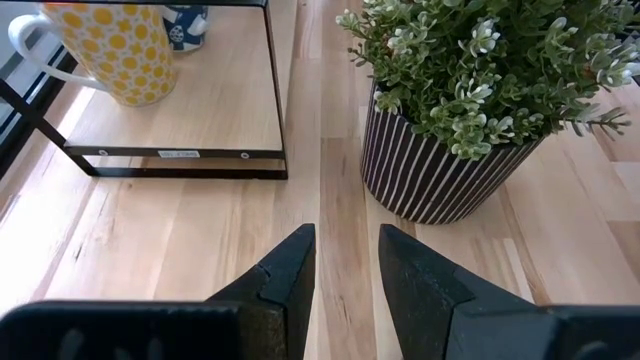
Turn this photo 90° to the right: does the black frame bar at (32, 118) end up above or below the potted plant at (492, 66)? Answer: above
Which way, right or left, would the potted plant at (492, 66) travel in the picture if someone kicked it straight at the black frame bar at (32, 118)? Answer: left
